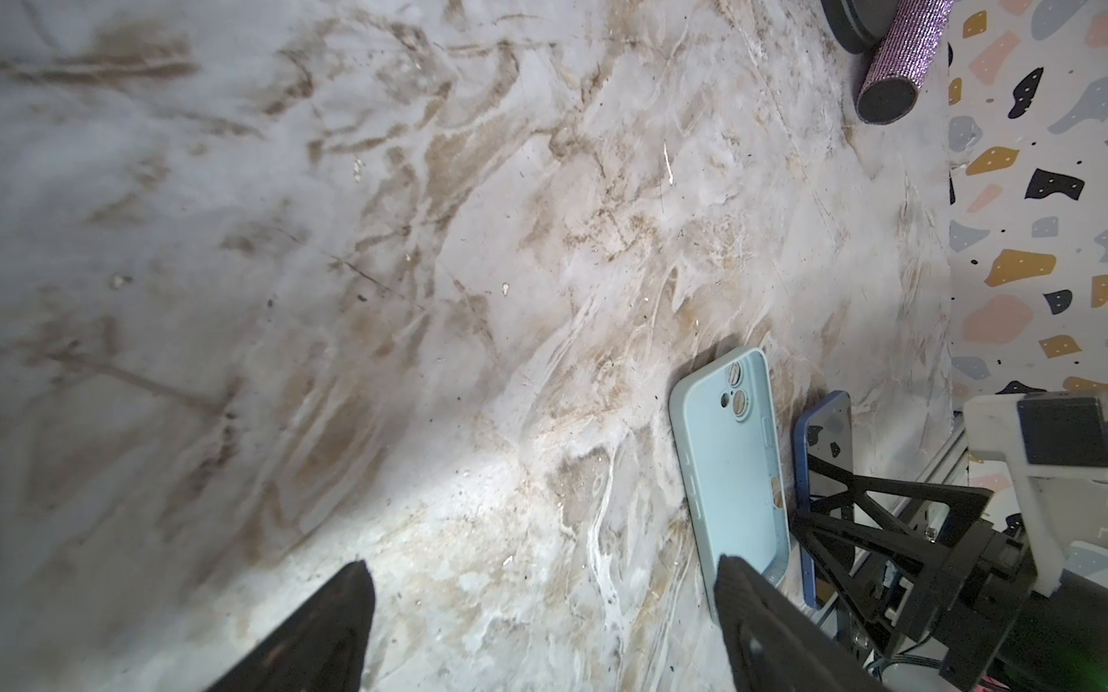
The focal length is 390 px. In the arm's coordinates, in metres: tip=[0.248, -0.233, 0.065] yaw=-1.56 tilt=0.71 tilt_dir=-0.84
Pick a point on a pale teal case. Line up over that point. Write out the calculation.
Pale teal case: at (721, 407)
Going straight down, the gripper lands at: (456, 511)
Gap right in the image ≈ 0.157 m
Gap up in the image ≈ 0.025 m
Image right, in the arm's axes = (cos(yaw), sin(yaw)) = (cos(-1.56), sin(-1.56)) = (0.011, -1.000)
Image up, in the arm's axes = (-sin(yaw), cos(yaw)) = (1.000, 0.011)
Move = gap right * image right + gap up * image up = 0.157 * (0.011, -1.000) + 0.025 * (1.000, 0.011) = (0.027, -0.157) m
New position = tip + move = (0.248, -0.233) + (0.027, -0.157) = (0.275, -0.390) m
Distance to move = sqrt(0.027^2 + (-0.157)^2) = 0.159 m
Lined up before moving (within 0.02 m)? 0.159 >= 0.02, so no
